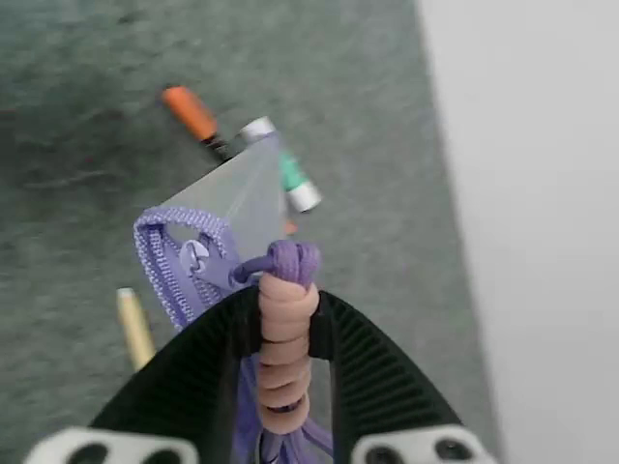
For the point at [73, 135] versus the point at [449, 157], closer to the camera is the point at [73, 135].
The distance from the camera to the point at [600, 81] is 368 mm.
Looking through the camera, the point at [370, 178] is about 423 mm away.
